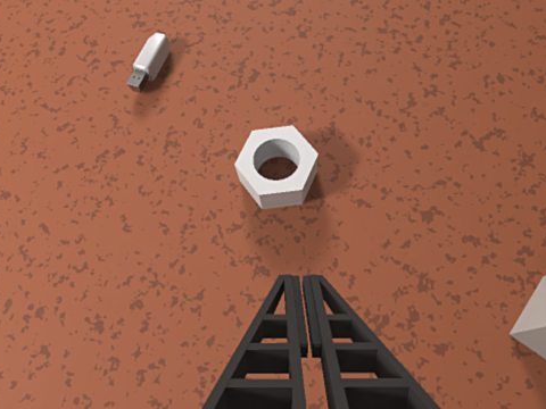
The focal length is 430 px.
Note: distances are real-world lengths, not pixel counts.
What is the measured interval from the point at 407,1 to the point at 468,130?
0.339ft

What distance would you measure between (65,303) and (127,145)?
96mm

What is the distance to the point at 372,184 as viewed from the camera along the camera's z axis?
23.9 cm

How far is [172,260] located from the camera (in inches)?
9.07

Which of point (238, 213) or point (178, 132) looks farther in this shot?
point (178, 132)

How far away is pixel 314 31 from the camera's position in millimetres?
283

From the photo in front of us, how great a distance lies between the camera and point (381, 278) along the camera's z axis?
219 mm

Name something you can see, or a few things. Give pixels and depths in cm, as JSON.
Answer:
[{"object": "plug", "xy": [149, 61], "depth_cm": 26.6}, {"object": "nut", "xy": [272, 148], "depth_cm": 24.0}]

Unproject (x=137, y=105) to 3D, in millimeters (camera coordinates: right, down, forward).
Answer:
(-85, -62, 270)

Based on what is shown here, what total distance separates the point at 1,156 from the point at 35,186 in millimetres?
34

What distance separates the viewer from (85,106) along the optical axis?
10.72 inches

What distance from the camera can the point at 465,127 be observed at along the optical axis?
248 millimetres

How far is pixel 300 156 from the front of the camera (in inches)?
8.88

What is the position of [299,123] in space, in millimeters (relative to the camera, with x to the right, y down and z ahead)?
(16, -49, 257)

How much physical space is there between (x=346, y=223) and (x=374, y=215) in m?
0.016

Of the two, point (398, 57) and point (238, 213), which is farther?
point (398, 57)

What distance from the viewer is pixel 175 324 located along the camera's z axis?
21.8cm
